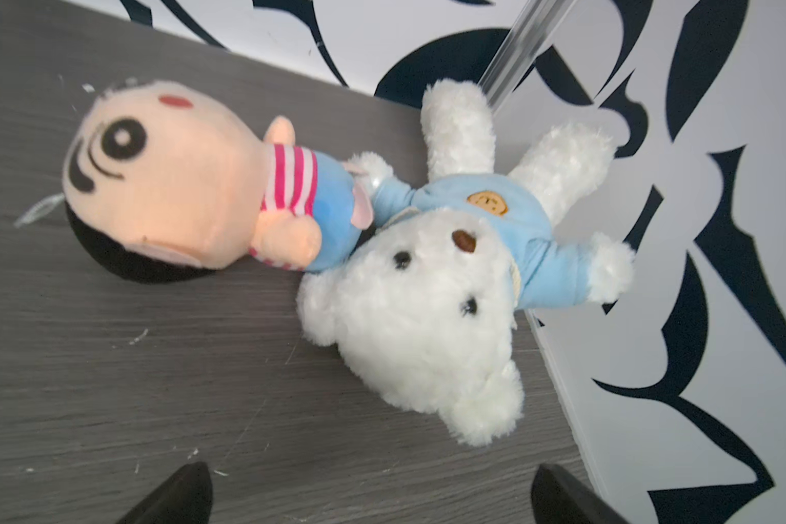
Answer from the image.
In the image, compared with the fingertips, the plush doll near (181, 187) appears higher.
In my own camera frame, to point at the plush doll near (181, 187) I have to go up.
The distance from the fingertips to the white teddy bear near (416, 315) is 10.0cm.
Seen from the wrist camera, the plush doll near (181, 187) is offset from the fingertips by 9.2cm left.
